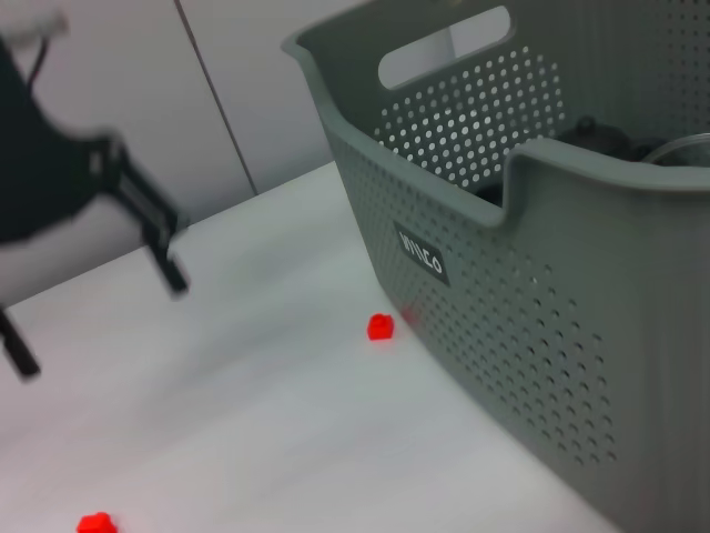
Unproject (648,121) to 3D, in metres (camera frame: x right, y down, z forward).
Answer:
(0.214, -0.111, 0.506)

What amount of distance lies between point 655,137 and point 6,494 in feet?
1.689

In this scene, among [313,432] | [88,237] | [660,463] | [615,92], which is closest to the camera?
[660,463]

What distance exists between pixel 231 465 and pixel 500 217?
0.813 feet

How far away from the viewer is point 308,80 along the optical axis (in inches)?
14.81

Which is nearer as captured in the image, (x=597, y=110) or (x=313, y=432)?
(x=313, y=432)

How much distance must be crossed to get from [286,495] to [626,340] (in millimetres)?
220

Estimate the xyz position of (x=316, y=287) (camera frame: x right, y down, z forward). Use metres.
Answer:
(-0.036, 0.013, 0.531)

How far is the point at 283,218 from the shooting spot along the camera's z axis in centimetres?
65.3

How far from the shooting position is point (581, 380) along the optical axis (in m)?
0.251

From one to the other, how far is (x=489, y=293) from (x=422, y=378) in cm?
14.0

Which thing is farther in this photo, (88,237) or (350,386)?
(88,237)

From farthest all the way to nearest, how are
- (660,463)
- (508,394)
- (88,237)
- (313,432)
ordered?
1. (88,237)
2. (313,432)
3. (508,394)
4. (660,463)

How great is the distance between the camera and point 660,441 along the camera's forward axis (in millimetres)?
230

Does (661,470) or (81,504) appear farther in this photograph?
(81,504)

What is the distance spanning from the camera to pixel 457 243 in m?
0.290

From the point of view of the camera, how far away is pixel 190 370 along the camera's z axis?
1.604 feet

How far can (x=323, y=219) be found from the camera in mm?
626

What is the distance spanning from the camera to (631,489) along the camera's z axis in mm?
261

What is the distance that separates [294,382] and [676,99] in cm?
32.9

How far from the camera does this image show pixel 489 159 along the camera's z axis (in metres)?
0.532

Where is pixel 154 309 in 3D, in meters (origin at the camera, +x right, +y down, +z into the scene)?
(-0.177, 0.033, 0.578)

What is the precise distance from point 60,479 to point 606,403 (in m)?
0.348
